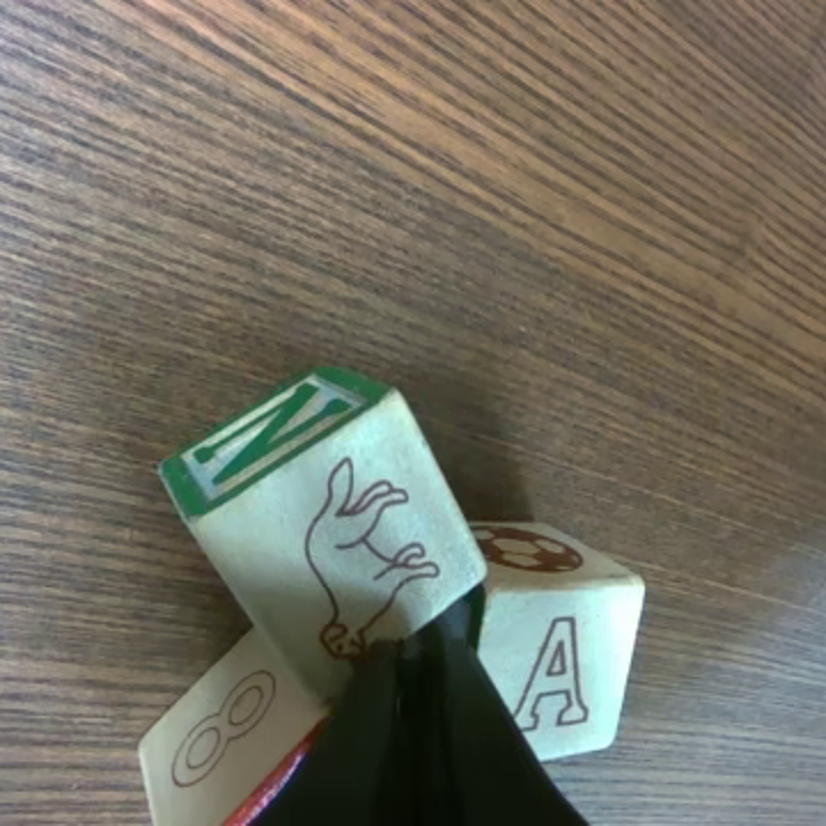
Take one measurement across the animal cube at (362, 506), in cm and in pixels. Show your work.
True size ≈ 2.8 cm
Edge pixels: (233, 588), (435, 461)
Size in pixels = √((435 − 233)² + (588 − 461)²) = 239 px
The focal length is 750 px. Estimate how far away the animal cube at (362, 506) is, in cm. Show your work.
Depth = focal length × true size / size in pixels = 750 × 2.8 / 239 = 8.8 cm
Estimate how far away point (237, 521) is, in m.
0.084
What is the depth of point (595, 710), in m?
0.115
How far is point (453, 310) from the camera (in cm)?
12.5
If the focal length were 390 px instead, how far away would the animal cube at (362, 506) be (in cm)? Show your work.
Depth = focal length × true size / size in pixels = 390 × 2.8 / 239 = 4.6 cm
